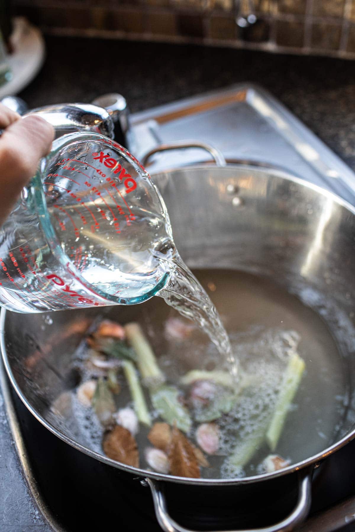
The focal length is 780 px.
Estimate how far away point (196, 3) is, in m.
0.991
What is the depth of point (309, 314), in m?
0.790
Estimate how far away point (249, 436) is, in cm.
69.8
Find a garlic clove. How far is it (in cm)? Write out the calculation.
Pixel: (208, 437)
Endpoints: (206, 423), (210, 454)
Size in pixels = sqrt((210 - 206)^2 + (454 - 423)^2) = 31 px
True size: about 2.8 cm
Depth = focal length * true size / size in pixels = 780 * 2.8 / 31 = 70.5 cm
